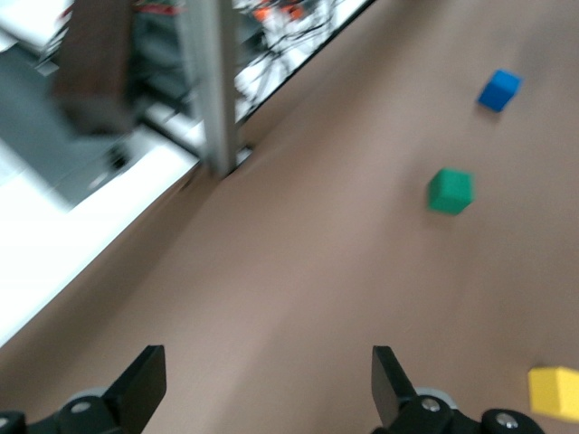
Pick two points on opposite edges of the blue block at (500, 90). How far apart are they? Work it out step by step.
Physical span ≈ 5.1 cm
Endpoints: (489, 82), (511, 97)
Span in the image = √((511 - 489)² + (97 - 82)²) = 27 px
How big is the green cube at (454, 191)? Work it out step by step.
Physical span ≈ 7.0 cm
Endpoints: (428, 186), (474, 195)
Span in the image = √((474 - 428)² + (195 - 186)²) = 47 px
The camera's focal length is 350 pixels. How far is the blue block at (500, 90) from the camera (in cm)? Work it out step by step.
Distance = focal length · physical span / span in the image = 350 · 5.1 / 27 = 66.1 cm
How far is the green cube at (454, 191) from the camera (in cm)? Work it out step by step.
Distance = focal length · physical span / span in the image = 350 · 7.0 / 47 = 52.1 cm
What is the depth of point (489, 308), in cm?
49.3
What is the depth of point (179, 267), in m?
0.46
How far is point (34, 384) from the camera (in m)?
0.38
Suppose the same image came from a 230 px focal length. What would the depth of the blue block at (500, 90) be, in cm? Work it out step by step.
Distance = focal length · physical span / span in the image = 230 · 5.1 / 27 = 43.4 cm
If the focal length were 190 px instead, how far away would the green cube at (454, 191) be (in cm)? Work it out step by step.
Distance = focal length · physical span / span in the image = 190 · 7.0 / 47 = 28.3 cm
